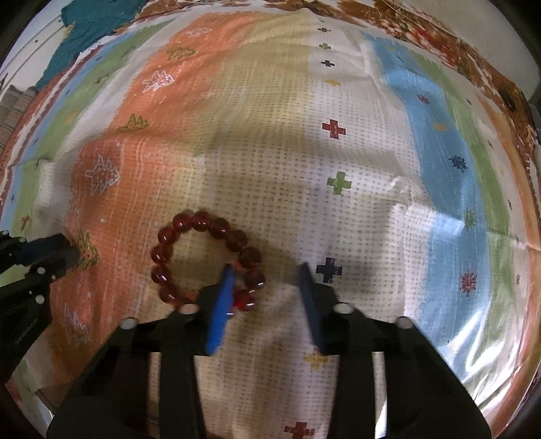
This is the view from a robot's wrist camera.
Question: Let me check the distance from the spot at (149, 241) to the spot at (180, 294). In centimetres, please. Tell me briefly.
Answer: Roughly 4.2 cm in a straight line.

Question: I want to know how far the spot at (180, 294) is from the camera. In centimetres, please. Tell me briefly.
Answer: 11.5 cm.

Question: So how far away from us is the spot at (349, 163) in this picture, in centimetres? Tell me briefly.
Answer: Approximately 13.1 cm.

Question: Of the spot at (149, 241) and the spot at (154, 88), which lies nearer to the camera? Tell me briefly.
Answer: Should be the spot at (149, 241).

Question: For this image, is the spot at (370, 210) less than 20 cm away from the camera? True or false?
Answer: true

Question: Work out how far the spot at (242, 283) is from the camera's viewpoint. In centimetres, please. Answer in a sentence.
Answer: That's 11.8 cm.

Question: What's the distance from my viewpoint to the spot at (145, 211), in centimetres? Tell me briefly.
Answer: Depth: 13.0 cm.

